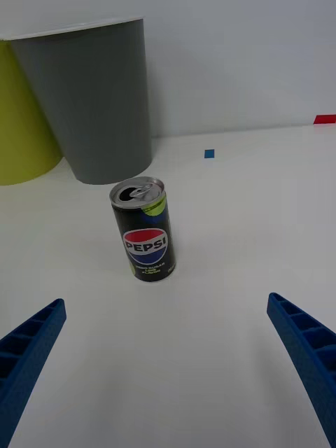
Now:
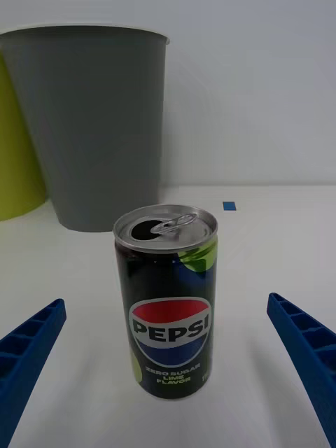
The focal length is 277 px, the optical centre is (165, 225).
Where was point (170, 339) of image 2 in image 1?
[145, 250]
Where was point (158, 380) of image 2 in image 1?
[143, 272]
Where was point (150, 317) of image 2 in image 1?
[133, 239]
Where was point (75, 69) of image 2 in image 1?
[72, 64]
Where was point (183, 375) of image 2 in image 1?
[155, 268]
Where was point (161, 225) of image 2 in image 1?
[135, 190]
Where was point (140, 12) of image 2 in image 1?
out of view
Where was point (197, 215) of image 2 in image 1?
[155, 182]
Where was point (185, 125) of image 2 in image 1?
[171, 81]
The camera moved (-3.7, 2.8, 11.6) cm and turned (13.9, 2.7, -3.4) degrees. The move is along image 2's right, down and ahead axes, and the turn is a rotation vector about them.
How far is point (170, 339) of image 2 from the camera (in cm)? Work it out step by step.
Match in image 1: (145, 250)
Lens distortion: small
Corrected for the turn = (145, 250) rotated by (-13.9, -2.7, 3.4) degrees = (127, 319)
Shift in x = 127 - 170 = -43 px
Pixels from centre = 127 - 165 = -38 px
Depth = (focal length · move right - pixels from centre · move ahead) / shift = (277 · (-3.7) - (-38) · 11.6) / (-43) = (-1024.9 - (-440.8)) / (-43) = -584.1 / (-43) = 13.6 cm
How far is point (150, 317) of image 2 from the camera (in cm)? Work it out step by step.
Match in image 1: (133, 239)
Lens distortion: small
Corrected for the turn = (133, 239) rotated by (-13.9, -2.7, 3.4) degrees = (115, 306)
Shift in x = 115 - 150 = -35 px
Pixels from centre = 115 - 165 = -50 px
Depth = (focal length · move right - pixels from centre · move ahead) / shift = (277 · (-3.7) - (-50) · 11.6) / (-35) = (-1024.9 - (-580)) / (-35) = -444.9 / (-35) = 12.7 cm
